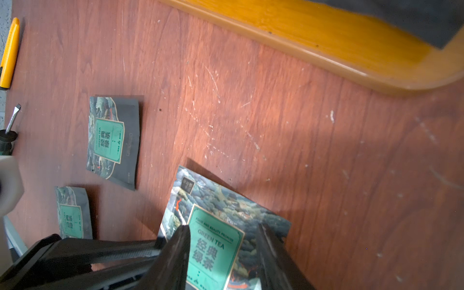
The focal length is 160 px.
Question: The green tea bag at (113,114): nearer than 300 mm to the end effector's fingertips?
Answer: Yes

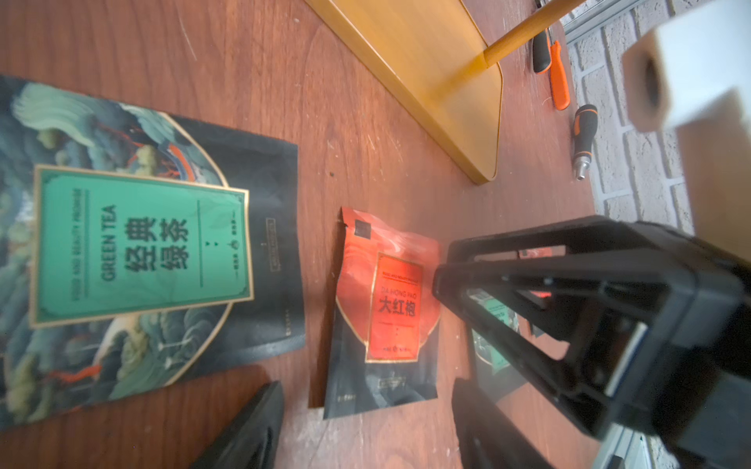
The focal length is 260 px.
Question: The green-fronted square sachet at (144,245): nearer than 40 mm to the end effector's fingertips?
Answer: No

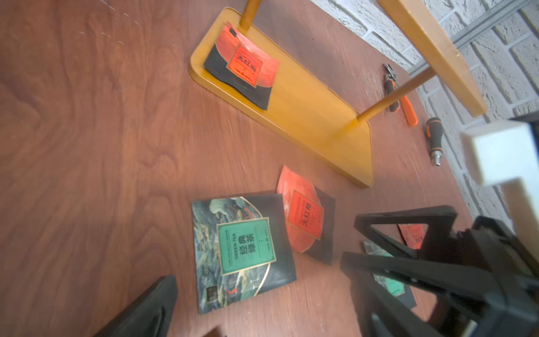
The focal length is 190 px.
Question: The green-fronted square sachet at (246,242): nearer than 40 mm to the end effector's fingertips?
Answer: No

